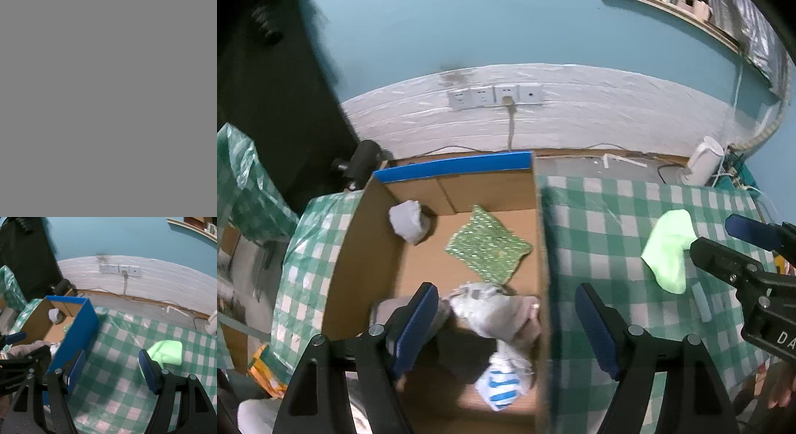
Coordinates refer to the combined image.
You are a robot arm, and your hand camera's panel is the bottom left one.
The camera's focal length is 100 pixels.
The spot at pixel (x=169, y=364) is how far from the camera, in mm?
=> Roughly 256 millimeters from the viewpoint.
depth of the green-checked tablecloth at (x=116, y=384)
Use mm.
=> Estimated at 246 millimeters.
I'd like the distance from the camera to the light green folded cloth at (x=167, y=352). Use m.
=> 0.268 meters, roughly.
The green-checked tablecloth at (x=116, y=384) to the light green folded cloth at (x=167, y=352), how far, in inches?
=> ~7.0 inches
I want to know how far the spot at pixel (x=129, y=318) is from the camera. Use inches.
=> Looks like 13.4 inches.
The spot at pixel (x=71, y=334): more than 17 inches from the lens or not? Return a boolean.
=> false
